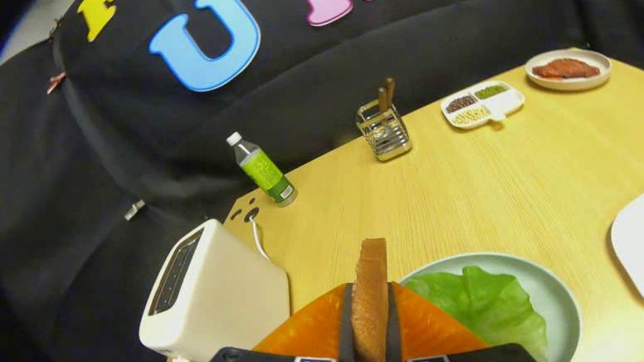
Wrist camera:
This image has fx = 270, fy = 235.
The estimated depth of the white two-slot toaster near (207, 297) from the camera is 21.5 cm.
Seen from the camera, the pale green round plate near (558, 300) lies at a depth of 14.2 cm.
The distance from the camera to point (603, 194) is 18.5 cm.
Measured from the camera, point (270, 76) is 63.8 cm away.
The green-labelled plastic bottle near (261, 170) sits 58.1 cm from the camera.
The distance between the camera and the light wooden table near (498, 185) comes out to 31.0 cm.
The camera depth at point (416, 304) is 11.1 cm.
